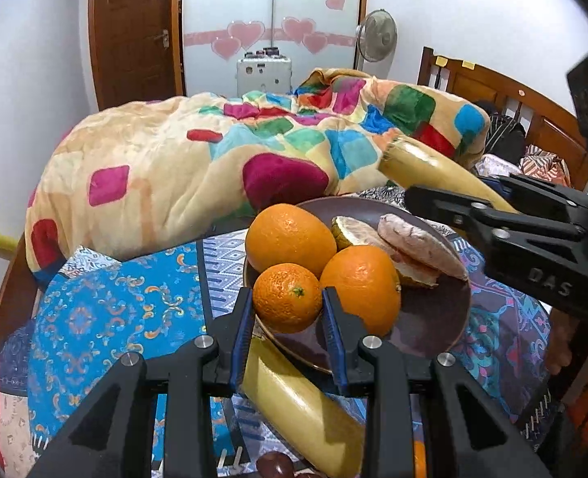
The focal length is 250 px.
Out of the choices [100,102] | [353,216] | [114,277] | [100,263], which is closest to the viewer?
[114,277]

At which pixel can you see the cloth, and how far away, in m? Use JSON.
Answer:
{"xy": [105, 315], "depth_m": 0.168}

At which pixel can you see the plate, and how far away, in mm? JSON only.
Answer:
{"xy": [431, 319], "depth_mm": 169}

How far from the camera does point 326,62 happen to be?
1.70 meters

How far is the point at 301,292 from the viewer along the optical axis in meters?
0.10

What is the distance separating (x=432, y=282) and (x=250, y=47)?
1.99 metres

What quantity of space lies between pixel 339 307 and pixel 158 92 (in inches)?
102.62

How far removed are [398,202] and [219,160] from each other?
0.29 metres

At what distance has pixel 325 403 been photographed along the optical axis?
11.2cm

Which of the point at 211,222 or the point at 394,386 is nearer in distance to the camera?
the point at 394,386

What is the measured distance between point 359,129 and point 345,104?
255 millimetres

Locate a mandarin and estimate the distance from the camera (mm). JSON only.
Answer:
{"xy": [287, 297], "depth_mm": 103}

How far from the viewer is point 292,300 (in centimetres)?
10.3

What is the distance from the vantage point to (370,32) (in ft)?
3.83

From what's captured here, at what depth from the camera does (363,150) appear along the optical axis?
51.6 cm

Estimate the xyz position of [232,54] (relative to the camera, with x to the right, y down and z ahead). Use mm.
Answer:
(-456, -1369, 1456)

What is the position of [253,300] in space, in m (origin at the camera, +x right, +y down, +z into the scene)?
(-0.018, 0.027, 0.108)

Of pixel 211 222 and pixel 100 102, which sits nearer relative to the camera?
pixel 211 222

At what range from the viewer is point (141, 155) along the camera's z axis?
1.357 feet

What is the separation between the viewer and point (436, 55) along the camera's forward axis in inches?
41.95
